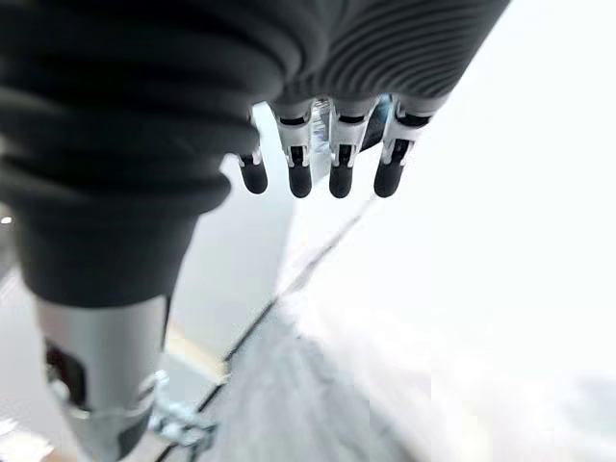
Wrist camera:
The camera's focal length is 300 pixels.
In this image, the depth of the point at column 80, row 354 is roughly 8.6 centimeters.
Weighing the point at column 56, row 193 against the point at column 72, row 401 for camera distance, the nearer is the point at column 56, row 193.
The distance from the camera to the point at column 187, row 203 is 7.1 centimeters.
